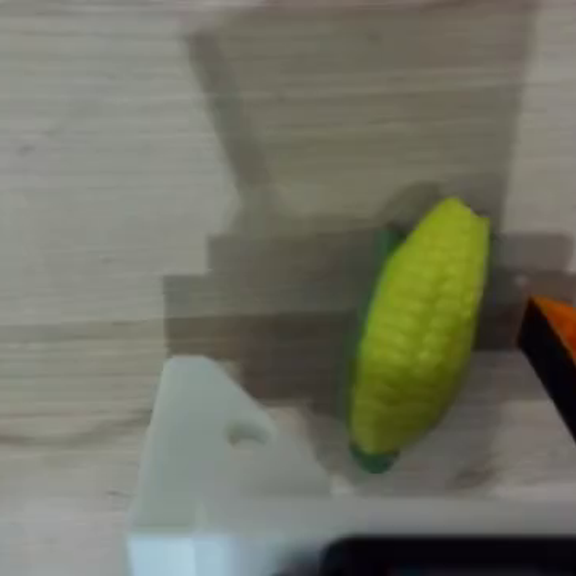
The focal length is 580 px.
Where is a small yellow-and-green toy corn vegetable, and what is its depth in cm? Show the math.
Location: (421, 333)
Edge pixels: (361, 320), (472, 344)
Apparent size = √((472 − 361)² + (344 − 320)²) = 114 px
Actual size ≈ 3.3 cm
Distance from the camera = focal length × actual size / apparent size = 580 × 3.3 / 114 = 16.8 cm
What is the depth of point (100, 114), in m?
0.157
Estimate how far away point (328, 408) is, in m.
0.216
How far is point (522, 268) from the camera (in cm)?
18.9
